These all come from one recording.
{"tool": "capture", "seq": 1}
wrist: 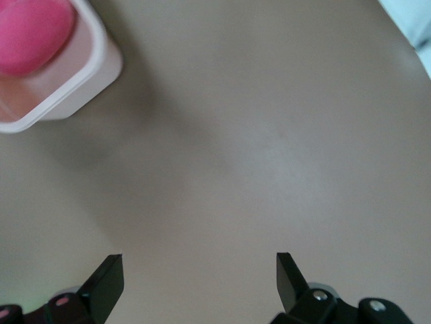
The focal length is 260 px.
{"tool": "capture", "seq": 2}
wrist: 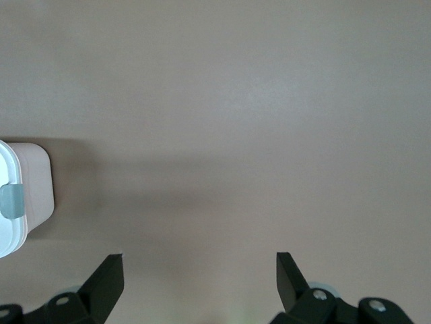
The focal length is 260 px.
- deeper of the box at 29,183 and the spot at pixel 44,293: spot at pixel 44,293
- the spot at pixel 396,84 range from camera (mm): 578
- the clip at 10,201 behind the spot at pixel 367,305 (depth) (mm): 385
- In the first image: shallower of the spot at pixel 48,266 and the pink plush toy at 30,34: pink plush toy at 30,34
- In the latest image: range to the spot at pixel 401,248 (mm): 637
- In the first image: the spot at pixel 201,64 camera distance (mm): 495
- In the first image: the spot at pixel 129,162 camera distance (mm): 527
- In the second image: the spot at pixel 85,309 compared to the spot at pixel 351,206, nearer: spot at pixel 85,309
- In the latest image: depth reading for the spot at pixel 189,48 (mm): 580
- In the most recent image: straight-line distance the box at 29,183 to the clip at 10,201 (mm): 58
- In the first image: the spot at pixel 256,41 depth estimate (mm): 484
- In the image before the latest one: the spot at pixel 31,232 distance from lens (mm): 557
